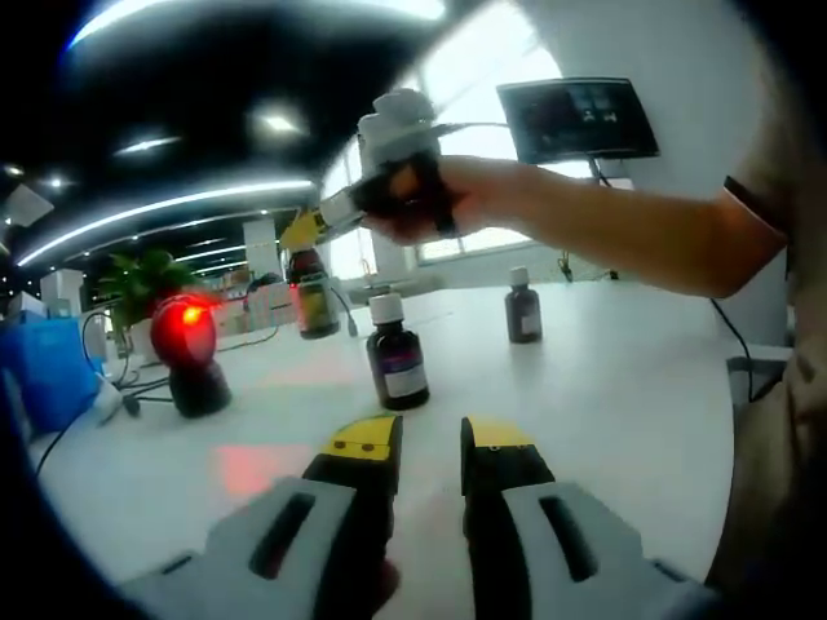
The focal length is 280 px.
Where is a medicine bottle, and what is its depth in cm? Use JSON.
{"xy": [397, 350], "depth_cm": 22.1}
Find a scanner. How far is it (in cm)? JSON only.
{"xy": [189, 346], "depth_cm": 22.1}
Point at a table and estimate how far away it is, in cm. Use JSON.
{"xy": [620, 401], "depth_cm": 15.9}
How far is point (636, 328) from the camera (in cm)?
28.7
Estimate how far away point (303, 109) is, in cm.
206.7
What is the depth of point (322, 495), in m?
0.06
